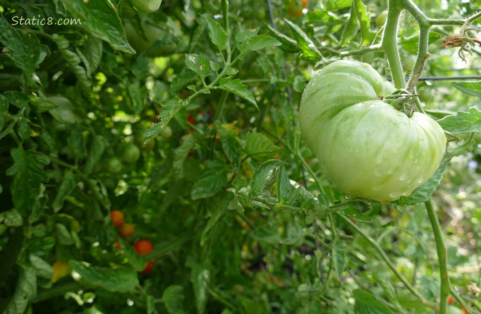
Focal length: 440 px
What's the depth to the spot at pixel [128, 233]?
22.7 in.
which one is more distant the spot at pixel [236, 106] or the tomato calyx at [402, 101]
The spot at pixel [236, 106].
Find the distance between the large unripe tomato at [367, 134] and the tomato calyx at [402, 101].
1.8 in.
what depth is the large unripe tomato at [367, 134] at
11.7 in.
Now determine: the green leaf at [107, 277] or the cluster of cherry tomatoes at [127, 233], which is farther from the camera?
The cluster of cherry tomatoes.
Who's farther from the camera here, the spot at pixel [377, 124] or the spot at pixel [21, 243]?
The spot at pixel [21, 243].
